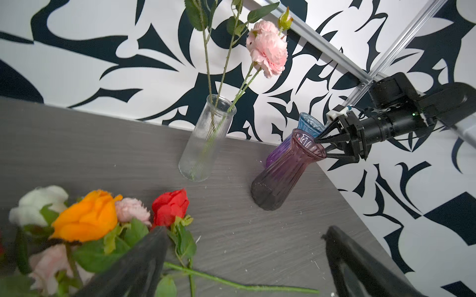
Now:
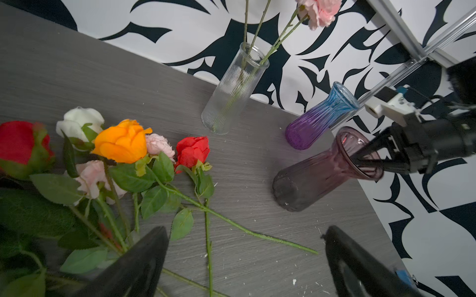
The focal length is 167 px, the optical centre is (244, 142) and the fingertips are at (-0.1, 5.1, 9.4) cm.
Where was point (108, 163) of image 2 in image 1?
[72, 244]
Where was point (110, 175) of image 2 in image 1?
[73, 258]
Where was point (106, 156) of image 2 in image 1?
[68, 238]
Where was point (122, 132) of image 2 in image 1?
[87, 207]
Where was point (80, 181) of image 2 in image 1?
[35, 277]
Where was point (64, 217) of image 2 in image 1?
out of view
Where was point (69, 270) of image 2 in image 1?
out of view
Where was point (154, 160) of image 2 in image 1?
[126, 230]
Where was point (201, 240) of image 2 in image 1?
out of view
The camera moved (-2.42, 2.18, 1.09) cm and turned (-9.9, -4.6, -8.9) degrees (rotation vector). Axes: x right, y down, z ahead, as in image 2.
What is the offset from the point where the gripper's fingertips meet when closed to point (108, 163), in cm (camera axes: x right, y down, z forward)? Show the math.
Same point in image 1: (72, 244)
Lens distortion: small, but non-square pixels can throw off triangulation
Depth ≈ 25.1 cm
Right of the camera = (x - centre x) × depth / focal length = (108 - 244) × 25.1 / 167 = -20.4 cm
Down from the camera = (y - centre y) × depth / focal length = (163 - 142) × 25.1 / 167 = 3.2 cm
From the fingertips = (right, down, depth) - fingertips = (-20.4, 3.2, 25.1) - (-0.1, 5.1, 9.4) = (-20.3, -1.9, 15.7) cm
Between the fingers? no
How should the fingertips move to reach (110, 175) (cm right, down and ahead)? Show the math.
Same point in image 1: (73, 258)
Lens distortion: small, but non-square pixels can throw off triangulation
Depth ≈ 23.9 cm
Right of the camera ≈ -19.3 cm
Down from the camera ≈ 4.4 cm
From the fingertips = (right, down, depth) - fingertips = (-19.3, 4.4, 23.9) - (-0.1, 5.1, 9.4) = (-19.2, -0.7, 14.5) cm
Between the fingers? no
